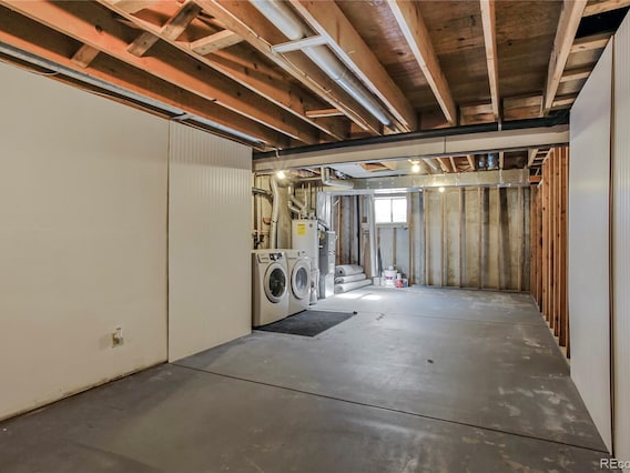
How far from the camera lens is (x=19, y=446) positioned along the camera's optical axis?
2066 millimetres

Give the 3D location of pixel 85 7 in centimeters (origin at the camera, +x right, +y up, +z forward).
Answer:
(-137, 137, 212)

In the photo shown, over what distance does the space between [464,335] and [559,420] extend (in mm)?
1962

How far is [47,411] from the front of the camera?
8.13 ft

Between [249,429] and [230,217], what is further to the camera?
[230,217]

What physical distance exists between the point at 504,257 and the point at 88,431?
782 centimetres

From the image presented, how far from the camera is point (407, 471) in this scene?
1837 mm

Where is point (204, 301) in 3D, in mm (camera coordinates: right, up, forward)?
(-1196, -703, 3826)

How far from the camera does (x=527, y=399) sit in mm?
2621

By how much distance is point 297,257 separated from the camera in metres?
5.71

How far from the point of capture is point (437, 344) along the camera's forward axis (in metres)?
3.93

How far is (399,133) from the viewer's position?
152 inches

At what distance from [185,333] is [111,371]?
77cm

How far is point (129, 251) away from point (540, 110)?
413 cm

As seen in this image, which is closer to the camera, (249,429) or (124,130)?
(249,429)

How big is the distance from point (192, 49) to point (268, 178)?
4.39 meters

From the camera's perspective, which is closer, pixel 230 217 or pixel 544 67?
pixel 544 67

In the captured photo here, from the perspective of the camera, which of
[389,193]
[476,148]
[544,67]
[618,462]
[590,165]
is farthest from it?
[389,193]

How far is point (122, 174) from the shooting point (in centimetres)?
306

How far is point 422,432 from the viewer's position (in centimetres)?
220

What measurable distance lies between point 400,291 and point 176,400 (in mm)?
5841

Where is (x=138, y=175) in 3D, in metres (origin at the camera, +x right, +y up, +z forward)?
(-1.60, 0.55, 3.19)

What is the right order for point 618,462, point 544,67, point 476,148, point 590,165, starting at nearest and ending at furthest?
point 618,462 < point 590,165 < point 544,67 < point 476,148
